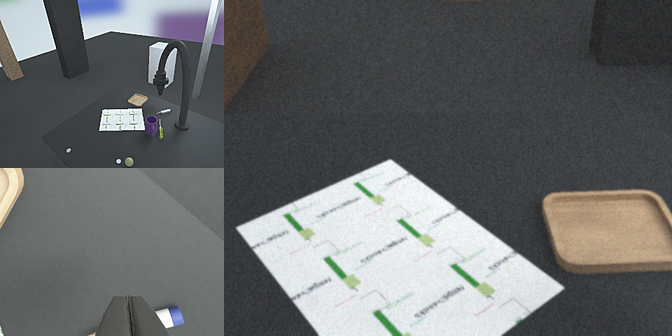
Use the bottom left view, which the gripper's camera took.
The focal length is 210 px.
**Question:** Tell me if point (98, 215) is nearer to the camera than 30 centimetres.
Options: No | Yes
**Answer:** Yes

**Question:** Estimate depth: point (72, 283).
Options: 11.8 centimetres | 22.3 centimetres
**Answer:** 22.3 centimetres

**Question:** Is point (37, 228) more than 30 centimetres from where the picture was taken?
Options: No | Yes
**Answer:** No

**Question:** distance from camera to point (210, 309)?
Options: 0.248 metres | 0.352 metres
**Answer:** 0.248 metres

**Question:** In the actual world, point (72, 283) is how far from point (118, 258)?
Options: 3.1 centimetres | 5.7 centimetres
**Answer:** 5.7 centimetres

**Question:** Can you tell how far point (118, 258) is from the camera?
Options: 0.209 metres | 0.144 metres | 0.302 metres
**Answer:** 0.209 metres

